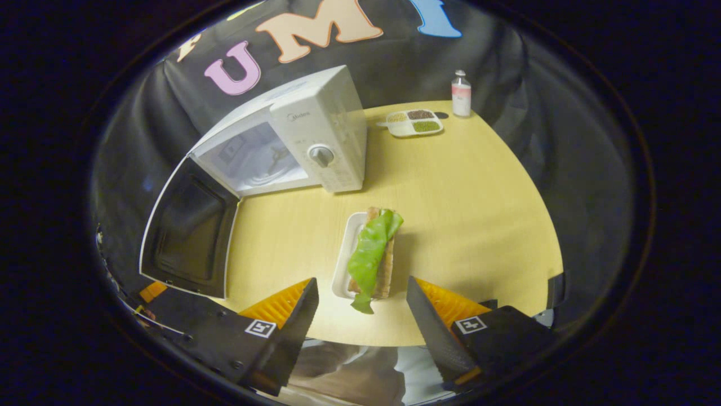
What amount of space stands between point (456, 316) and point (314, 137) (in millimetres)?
288

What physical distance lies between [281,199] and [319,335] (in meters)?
0.374

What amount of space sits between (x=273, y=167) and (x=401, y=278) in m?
0.430

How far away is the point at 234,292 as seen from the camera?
32.5cm

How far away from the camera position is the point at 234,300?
12.28 inches

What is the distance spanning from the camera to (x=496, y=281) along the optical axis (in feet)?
0.669

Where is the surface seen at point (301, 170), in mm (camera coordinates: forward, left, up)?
(416, 144, 105)

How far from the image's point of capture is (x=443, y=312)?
0.085 meters

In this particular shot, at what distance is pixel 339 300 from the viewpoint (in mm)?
265

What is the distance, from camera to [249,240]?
1.317ft

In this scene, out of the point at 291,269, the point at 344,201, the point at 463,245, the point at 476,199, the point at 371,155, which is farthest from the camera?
the point at 371,155

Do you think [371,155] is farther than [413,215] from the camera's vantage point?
Yes

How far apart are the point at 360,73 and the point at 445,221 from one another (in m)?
0.589

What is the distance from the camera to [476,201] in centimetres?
29.1

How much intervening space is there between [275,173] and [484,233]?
50.0 cm

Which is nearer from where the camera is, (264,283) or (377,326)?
(377,326)

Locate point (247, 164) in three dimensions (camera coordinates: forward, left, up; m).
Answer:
(0.424, 0.318, 0.138)

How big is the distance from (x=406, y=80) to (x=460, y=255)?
0.632 metres

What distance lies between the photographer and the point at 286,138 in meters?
0.250

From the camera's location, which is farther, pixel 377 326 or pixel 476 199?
pixel 476 199

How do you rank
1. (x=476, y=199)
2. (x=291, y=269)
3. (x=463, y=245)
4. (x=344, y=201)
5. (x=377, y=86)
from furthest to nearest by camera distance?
1. (x=377, y=86)
2. (x=344, y=201)
3. (x=291, y=269)
4. (x=476, y=199)
5. (x=463, y=245)

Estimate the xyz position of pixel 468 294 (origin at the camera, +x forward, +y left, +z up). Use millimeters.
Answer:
(211, -167, -152)

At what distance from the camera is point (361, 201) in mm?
366
